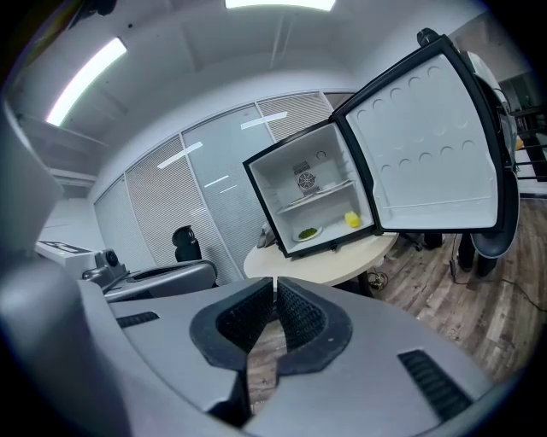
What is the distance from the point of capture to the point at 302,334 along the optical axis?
6.1 cm

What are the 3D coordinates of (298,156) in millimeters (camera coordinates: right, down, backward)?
(127, -306, -631)

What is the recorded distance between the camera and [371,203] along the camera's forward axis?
398 millimetres

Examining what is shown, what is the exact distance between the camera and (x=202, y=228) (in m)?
1.482

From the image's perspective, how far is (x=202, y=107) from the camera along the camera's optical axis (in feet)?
4.511

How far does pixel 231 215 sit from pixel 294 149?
1.186m

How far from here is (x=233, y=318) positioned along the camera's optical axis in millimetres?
55

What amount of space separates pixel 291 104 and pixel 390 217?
6.721ft

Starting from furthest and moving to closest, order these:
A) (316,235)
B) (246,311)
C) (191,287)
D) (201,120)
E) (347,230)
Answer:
(201,120) > (316,235) > (347,230) > (191,287) > (246,311)

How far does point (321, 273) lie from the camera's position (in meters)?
0.394

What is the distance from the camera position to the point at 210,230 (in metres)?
1.493

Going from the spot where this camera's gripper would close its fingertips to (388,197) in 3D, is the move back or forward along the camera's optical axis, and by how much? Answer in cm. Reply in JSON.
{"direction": "forward", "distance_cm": 22.0}

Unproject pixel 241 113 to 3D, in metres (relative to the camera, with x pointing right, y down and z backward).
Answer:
(-0.452, -1.416, -1.480)

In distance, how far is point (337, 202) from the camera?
0.635 meters

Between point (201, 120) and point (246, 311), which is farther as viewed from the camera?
point (201, 120)

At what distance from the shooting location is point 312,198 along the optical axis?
0.513 meters

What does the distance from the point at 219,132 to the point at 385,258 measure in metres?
2.461

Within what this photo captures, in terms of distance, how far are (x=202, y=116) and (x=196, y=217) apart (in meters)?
1.390

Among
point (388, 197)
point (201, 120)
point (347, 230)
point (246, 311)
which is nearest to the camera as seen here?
point (246, 311)

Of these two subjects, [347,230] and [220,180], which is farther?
[220,180]

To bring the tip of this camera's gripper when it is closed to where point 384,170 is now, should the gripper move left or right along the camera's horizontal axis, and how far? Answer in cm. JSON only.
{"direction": "right", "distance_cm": 33.5}

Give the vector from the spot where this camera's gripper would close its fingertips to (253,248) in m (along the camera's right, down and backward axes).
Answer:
(-0.154, 0.205, -0.868)

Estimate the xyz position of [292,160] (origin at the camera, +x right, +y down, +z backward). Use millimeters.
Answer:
(97, -289, -647)

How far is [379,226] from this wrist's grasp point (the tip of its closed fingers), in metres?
0.465

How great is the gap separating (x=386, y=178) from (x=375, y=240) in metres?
0.228

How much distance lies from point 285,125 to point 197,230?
5.980ft

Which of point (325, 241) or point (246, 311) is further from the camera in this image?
point (325, 241)
